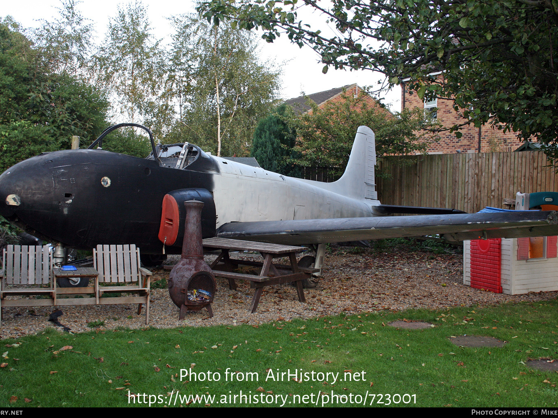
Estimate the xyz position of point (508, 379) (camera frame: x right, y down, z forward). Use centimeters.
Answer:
(186, 139, 326)

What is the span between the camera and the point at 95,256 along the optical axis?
497cm

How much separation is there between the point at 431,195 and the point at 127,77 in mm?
15845

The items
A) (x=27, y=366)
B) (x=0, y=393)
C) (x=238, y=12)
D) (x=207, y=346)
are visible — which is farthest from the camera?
(x=238, y=12)

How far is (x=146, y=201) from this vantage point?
19.1ft

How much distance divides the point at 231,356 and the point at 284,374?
61cm

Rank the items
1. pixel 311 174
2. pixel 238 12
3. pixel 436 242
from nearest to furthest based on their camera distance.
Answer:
pixel 238 12, pixel 436 242, pixel 311 174

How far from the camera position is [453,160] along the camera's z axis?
11113 mm

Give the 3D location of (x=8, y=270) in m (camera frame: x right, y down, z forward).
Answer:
(-3.15, 0.72, 4.58)

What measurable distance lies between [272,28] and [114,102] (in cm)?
1663

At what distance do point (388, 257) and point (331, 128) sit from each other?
14.4 ft

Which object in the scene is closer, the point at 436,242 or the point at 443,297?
the point at 443,297

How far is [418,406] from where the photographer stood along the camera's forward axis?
9.24 feet

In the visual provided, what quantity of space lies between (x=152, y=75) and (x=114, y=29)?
299 centimetres

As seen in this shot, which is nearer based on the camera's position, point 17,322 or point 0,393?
point 0,393

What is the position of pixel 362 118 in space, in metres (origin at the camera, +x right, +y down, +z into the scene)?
(2.52, -2.74, 12.08)

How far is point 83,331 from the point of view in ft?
14.2

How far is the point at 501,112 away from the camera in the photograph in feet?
19.0

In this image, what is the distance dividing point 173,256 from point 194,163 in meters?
4.14

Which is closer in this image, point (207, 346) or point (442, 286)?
point (207, 346)

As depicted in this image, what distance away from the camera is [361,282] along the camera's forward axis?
7.59 m

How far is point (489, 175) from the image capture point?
34.2ft

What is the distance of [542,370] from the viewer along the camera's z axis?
11.4 feet
